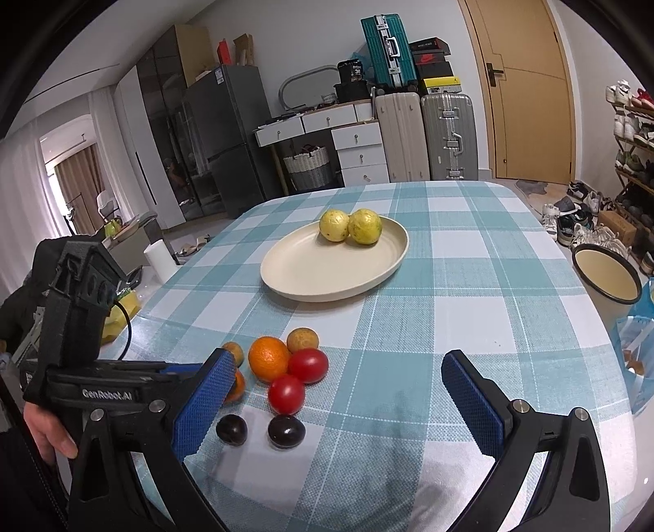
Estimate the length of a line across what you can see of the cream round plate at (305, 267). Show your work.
Real size ≈ 18.8 cm
Edges: (260, 265), (404, 255)
Size in pixels = √((404 - 260)² + (265 - 255)²) = 144 px
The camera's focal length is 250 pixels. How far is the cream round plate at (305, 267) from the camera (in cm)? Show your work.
Distance = focal length · real size / size in pixels = 250 · 18.8 / 144 = 32.6 cm
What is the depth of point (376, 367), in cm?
19.9
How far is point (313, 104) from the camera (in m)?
1.746
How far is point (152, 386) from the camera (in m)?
0.115
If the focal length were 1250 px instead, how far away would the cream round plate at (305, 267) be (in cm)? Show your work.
Distance = focal length · real size / size in pixels = 1250 · 18.8 / 144 = 163.2 cm
